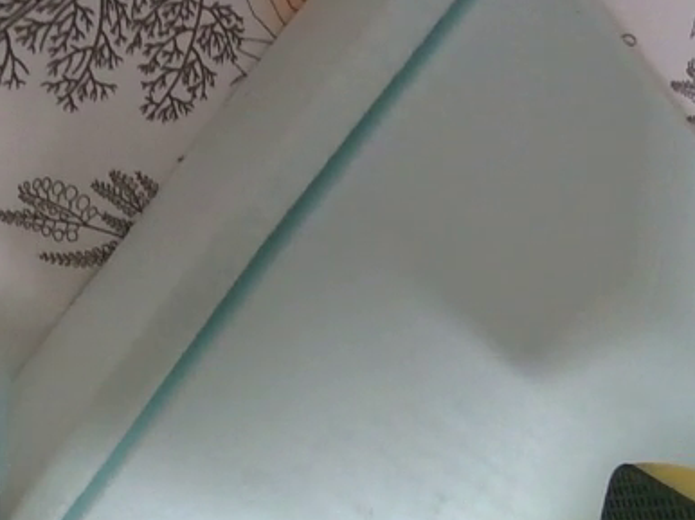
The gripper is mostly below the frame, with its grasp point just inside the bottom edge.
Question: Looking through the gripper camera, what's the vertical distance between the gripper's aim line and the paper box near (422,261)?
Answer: Up by 2.8cm.

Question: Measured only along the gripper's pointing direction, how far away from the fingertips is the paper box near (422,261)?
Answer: About 1.5cm.

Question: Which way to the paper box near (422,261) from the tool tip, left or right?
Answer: Right.

